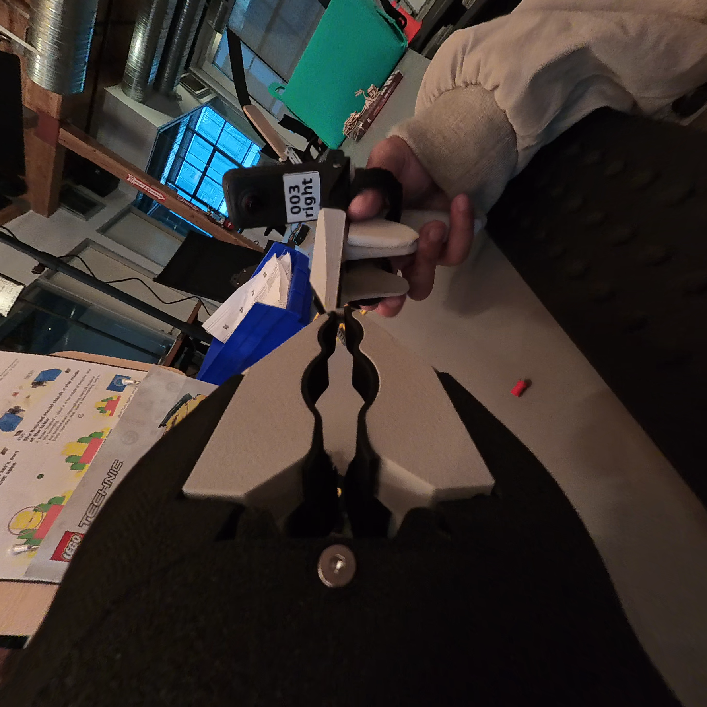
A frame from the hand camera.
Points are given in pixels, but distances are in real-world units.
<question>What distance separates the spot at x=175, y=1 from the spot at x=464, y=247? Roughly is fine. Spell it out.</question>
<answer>Six hundred twenty-seven centimetres</answer>
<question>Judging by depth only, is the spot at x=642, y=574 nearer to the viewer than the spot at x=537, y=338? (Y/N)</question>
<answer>Y</answer>
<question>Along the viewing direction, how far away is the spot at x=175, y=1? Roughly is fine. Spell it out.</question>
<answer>Three hundred ninety centimetres</answer>
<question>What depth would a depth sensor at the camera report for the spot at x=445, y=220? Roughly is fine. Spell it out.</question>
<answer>Twenty-two centimetres</answer>
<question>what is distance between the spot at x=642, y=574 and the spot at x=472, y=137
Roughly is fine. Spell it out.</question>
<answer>Twenty-four centimetres</answer>
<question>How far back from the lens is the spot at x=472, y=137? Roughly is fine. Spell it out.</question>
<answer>Twenty-one centimetres</answer>
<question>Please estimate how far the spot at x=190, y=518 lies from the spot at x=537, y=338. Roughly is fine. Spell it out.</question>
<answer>Twenty-one centimetres</answer>
